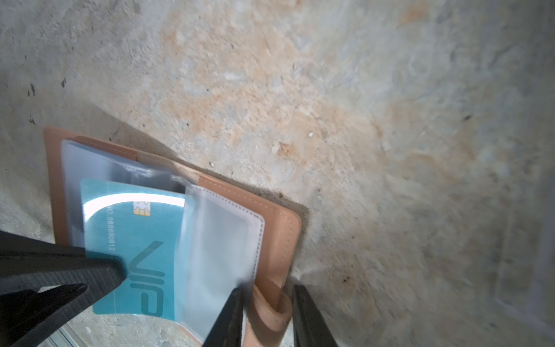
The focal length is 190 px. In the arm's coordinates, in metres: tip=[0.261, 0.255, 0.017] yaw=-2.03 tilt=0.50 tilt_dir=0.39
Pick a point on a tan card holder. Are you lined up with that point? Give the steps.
Tan card holder: pixel (279, 240)
Spot straight below the gripper: (270, 294)
Gap right in the image ≈ 0.004 m
Gap up in the image ≈ 0.026 m
Image right, in the arm's axes = (cos(yaw), sin(yaw)) = (cos(-2.03), sin(-2.03)) = (-0.443, -0.896)
Image up, in the arm's axes = (-sin(yaw), cos(yaw)) = (0.896, -0.443)
Move = gap right × image right + gap up × image up = 0.004 × (-0.443, -0.896) + 0.026 × (0.896, -0.443) = (0.022, -0.015) m
Goal = tip + move = (0.261, 0.255) + (0.022, -0.015) = (0.283, 0.240) m
Distance to move = √(0.022² + (-0.015)²) = 0.027 m
Lined up (within 0.02 m)? 0.027 ≥ 0.02, so no
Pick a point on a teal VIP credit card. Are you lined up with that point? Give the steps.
Teal VIP credit card: pixel (141, 252)
Spot straight below the gripper: (270, 294)
Gap right in the image ≈ -0.078 m
Gap up in the image ≈ 0.011 m
Image right, in the arm's axes = (cos(yaw), sin(yaw)) = (cos(-2.03), sin(-2.03)) = (-0.443, -0.896)
Image up, in the arm's axes = (-sin(yaw), cos(yaw)) = (0.896, -0.443)
Move = gap right × image right + gap up × image up = -0.078 × (-0.443, -0.896) + 0.011 × (0.896, -0.443) = (0.044, 0.065) m
Goal = tip + move = (0.261, 0.255) + (0.044, 0.065) = (0.305, 0.320) m
Distance to move = √(0.044² + 0.065²) = 0.078 m
Lined up (within 0.02 m)? 0.078 ≥ 0.02, so no
